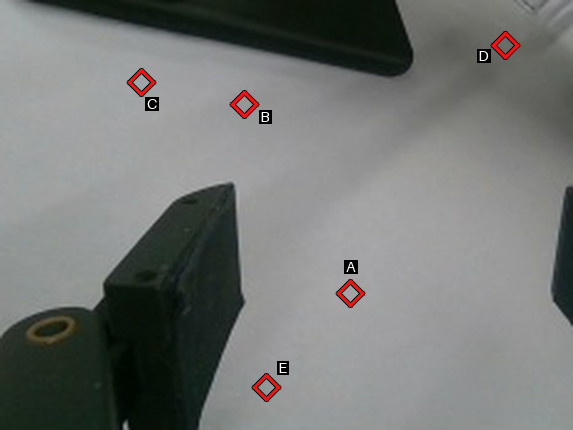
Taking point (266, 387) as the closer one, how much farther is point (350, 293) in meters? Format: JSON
{"estimate_m": 0.025}
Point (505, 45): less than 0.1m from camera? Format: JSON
{"estimate": false}
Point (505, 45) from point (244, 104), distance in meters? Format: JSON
{"estimate_m": 0.181}
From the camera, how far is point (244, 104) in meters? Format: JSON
{"estimate_m": 0.203}
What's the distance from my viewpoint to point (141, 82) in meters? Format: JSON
{"estimate_m": 0.191}
